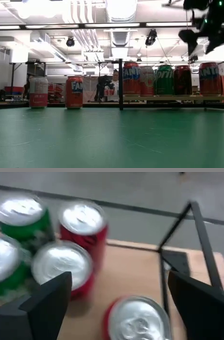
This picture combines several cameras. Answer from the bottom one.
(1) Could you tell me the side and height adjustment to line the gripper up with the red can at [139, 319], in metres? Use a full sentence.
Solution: Centering the claw on the red can at [139, 319] means moving it 0.016 m right and 0.048 m down.
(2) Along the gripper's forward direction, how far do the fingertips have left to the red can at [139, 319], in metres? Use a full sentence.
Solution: Moving straight along its axis, the tool tip reaches the level of the red can at [139, 319] after 0.014 m.
